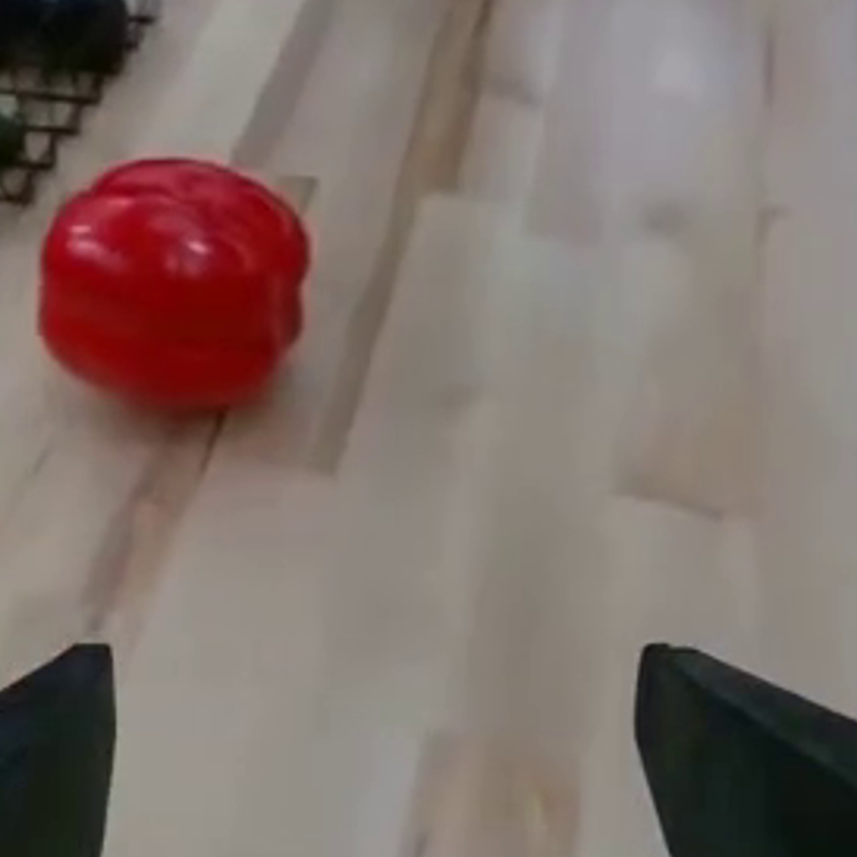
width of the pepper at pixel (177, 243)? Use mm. 80 millimeters
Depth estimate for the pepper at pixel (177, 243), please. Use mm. 307 millimeters
